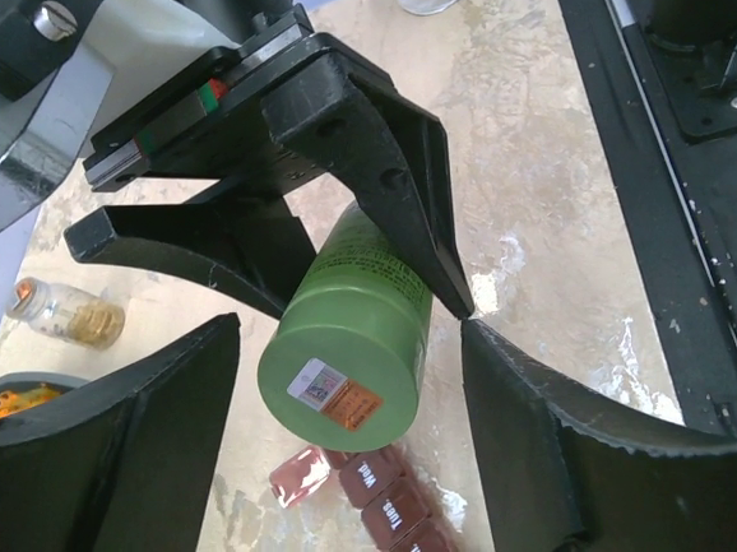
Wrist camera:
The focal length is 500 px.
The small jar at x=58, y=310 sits 45.8 cm from the camera.
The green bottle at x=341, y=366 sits 1.1 cm from the gripper's fingertips.
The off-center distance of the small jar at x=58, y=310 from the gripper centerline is 28.7 cm to the left.
